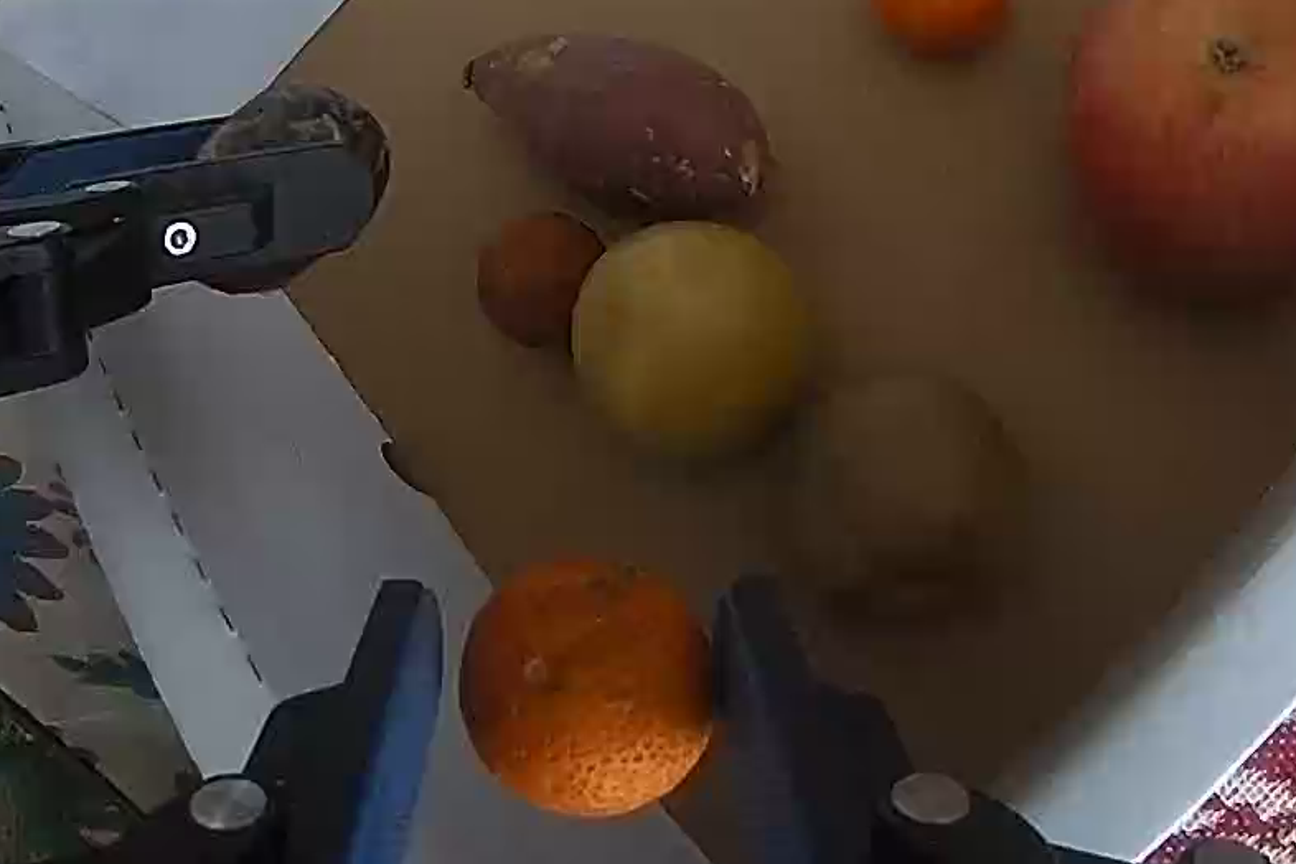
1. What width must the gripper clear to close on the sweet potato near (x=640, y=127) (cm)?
Approx. 3.7 cm.
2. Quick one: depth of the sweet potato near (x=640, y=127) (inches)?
Approx. 8.2 in.
